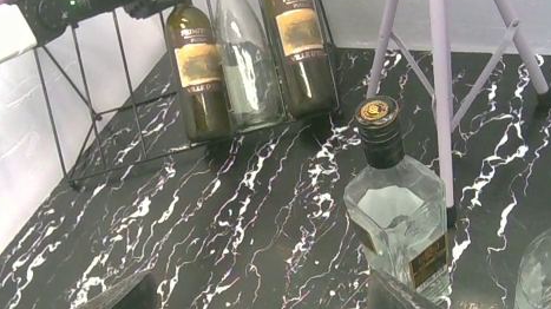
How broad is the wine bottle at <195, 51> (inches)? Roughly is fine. About 3 inches.
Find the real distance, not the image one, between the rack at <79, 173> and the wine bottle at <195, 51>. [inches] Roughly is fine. About 13 inches.
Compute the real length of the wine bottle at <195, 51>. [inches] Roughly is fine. About 9 inches.
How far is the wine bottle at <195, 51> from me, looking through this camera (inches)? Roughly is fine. About 28 inches.
